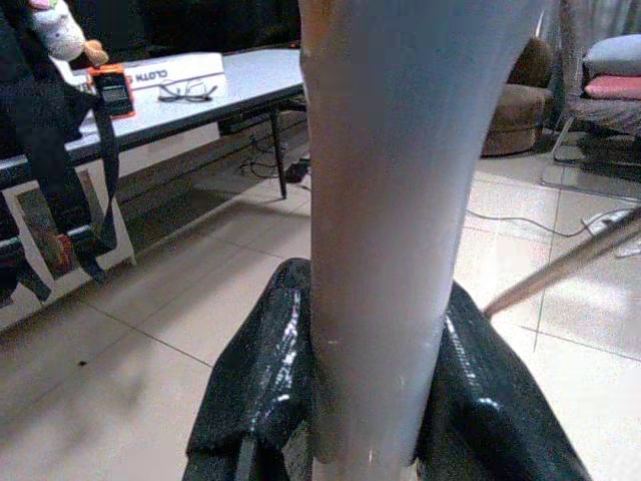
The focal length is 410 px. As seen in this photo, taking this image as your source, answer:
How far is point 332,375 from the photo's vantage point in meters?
0.063

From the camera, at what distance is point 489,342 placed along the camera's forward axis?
6.2 cm

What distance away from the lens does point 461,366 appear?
0.191 feet

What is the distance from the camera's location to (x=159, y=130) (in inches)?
23.92

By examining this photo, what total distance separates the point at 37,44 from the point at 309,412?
62.3 centimetres

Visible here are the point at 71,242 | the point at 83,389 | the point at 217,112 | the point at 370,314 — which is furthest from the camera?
the point at 83,389

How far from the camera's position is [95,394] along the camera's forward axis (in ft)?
2.960

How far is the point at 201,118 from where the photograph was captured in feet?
2.147

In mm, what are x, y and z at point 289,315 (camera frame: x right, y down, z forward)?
(-5, 12, 67)

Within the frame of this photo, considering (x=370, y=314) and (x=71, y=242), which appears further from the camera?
(x=71, y=242)

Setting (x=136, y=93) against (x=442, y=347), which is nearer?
(x=442, y=347)

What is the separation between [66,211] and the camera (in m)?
0.452

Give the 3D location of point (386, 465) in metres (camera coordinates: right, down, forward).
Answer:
(0.011, 0.038, 0.068)

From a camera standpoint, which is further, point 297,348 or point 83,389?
point 83,389

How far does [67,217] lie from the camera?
45.3 cm

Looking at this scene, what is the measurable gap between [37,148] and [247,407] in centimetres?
48.1

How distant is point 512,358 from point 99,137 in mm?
605

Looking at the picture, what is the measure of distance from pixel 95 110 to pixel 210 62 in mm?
524

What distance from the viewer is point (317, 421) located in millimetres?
69

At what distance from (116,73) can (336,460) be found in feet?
2.375

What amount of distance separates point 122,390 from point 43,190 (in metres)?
0.626

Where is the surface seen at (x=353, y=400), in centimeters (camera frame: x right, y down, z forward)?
(0.5, 2.5, 6.3)

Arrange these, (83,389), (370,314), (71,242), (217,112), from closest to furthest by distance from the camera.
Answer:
(370,314) → (71,242) → (217,112) → (83,389)
